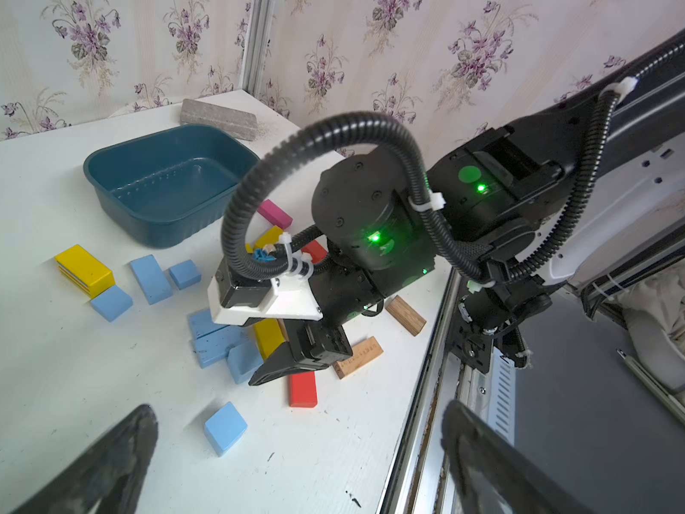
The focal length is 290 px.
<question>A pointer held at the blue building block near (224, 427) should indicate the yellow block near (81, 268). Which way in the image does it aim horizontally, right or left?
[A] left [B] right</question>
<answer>A</answer>
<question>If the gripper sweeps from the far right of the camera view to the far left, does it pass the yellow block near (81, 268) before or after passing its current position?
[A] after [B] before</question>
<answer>A</answer>
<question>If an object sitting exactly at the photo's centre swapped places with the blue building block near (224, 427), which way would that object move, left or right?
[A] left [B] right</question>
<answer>A</answer>
